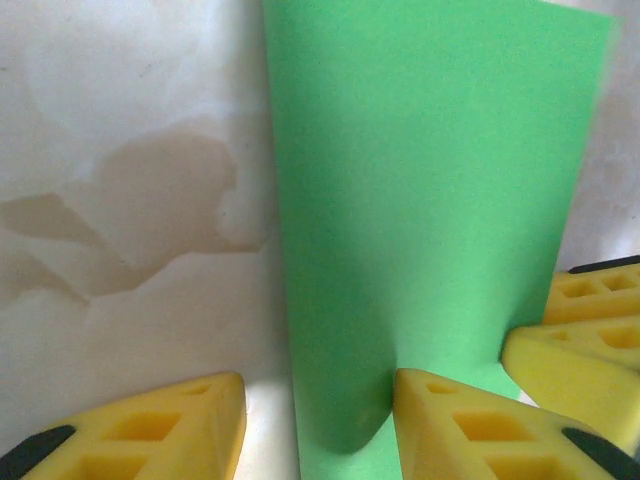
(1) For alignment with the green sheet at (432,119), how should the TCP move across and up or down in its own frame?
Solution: 27 mm right, 58 mm up
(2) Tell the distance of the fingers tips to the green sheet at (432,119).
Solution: 69 mm
